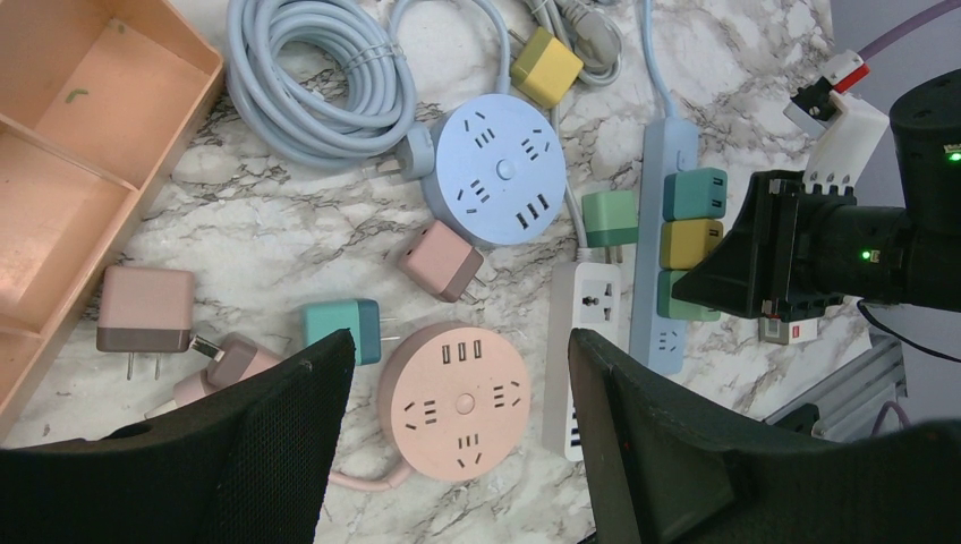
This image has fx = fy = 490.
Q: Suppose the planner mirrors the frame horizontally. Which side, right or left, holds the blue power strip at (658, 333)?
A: Left.
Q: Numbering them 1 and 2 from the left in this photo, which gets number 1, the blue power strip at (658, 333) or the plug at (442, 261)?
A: The plug.
